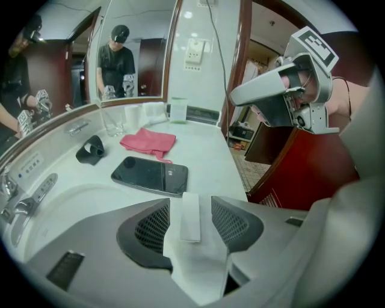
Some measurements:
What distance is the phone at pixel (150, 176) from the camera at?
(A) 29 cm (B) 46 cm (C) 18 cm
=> (C)
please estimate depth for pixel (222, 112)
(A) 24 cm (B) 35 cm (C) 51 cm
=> (C)
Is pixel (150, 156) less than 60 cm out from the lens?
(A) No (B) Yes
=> (B)
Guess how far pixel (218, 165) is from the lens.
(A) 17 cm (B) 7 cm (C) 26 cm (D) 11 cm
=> (C)
